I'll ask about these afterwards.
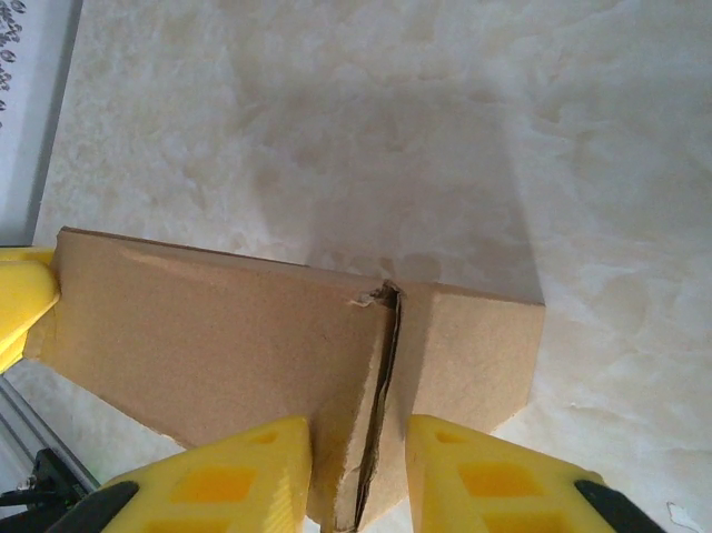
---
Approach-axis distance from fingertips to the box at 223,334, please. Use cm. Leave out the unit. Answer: 2.6
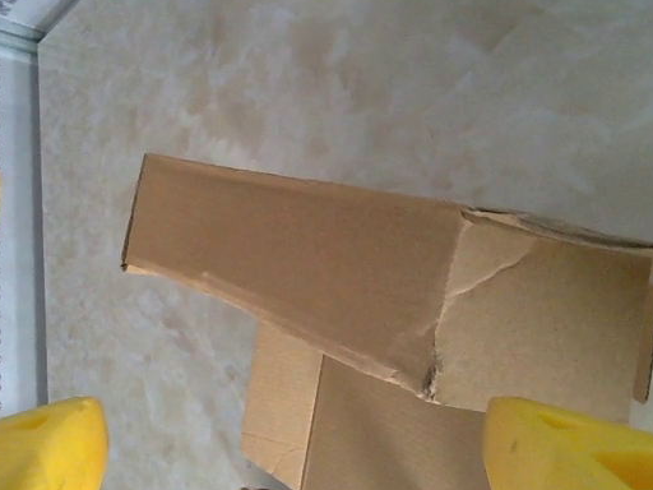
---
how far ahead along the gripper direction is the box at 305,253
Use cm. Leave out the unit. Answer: 6.5
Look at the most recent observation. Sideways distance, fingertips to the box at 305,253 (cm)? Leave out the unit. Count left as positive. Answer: -0.4
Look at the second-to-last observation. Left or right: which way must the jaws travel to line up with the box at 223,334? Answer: left
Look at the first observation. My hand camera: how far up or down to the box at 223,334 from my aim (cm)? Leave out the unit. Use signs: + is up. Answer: +0.8
